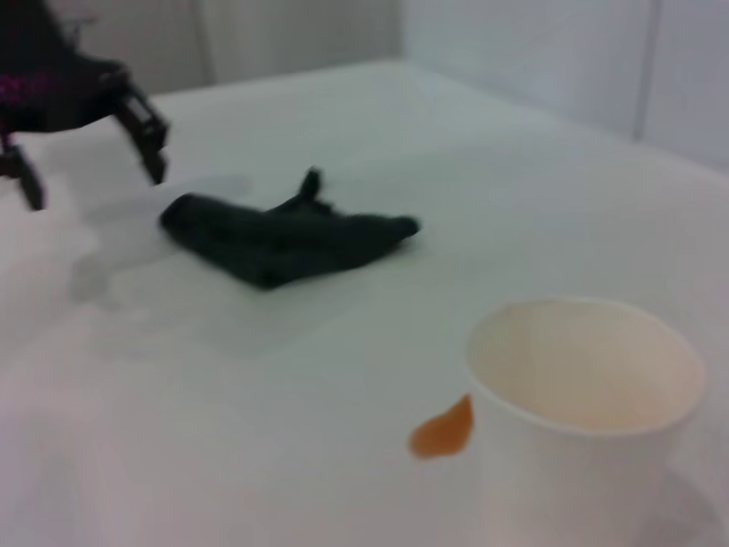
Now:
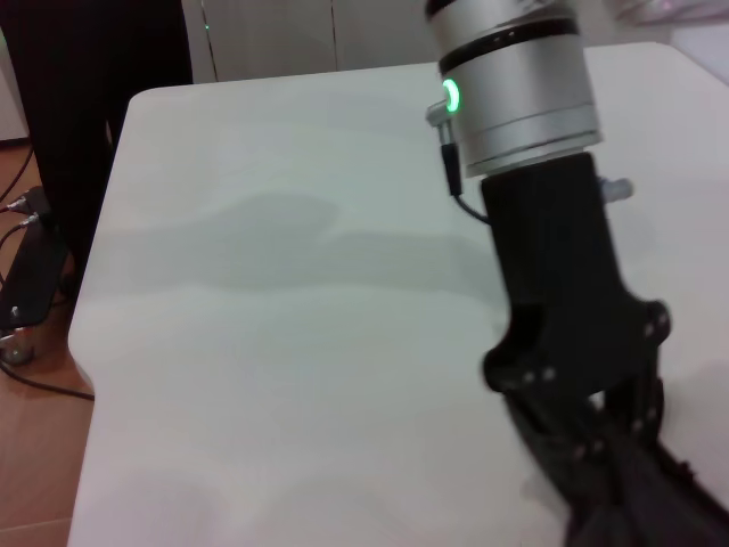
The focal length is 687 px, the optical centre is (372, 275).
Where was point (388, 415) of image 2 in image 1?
[229, 326]
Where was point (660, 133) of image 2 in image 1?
[423, 99]
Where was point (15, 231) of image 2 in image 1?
out of view
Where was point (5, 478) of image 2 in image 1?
out of view
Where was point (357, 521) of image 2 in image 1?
[214, 407]
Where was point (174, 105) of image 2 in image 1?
out of view
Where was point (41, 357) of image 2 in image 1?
out of view
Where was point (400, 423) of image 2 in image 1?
[241, 329]
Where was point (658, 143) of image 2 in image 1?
[424, 105]
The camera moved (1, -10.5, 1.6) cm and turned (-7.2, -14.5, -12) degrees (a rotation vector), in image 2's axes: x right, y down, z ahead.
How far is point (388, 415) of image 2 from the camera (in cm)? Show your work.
Same point in image 1: (229, 326)
Lens distortion: small
Corrected for the turn = (229, 326) rotated by (7.2, 14.5, 12) degrees = (406, 227)
Parallax in y = 227 - 415 = -188 px
Pixels from centre = 227 - 275 = -48 px
Depth = (focal length × move down - pixels from centre × move ahead) / parallax = (687 × (-10.5) - (-48) × 1.6) / (-188) = (-7213.5 - (-76.8)) / (-188) = -7136.7 / (-188) = 38.0 cm
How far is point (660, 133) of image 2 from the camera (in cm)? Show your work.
Same point in image 1: (423, 99)
Lens distortion: small
Corrected for the turn = (423, 99) rotated by (7.2, 14.5, 12) degrees = (660, 25)
Parallax in y = 25 - 133 = -108 px
Pixels from centre = 25 - 275 = -250 px
Depth = (focal length × move down - pixels from centre × move ahead) / parallax = (687 × (-10.5) - (-250) × 1.6) / (-108) = (-7213.5 - (-400)) / (-108) = -6813.5 / (-108) = 63.1 cm
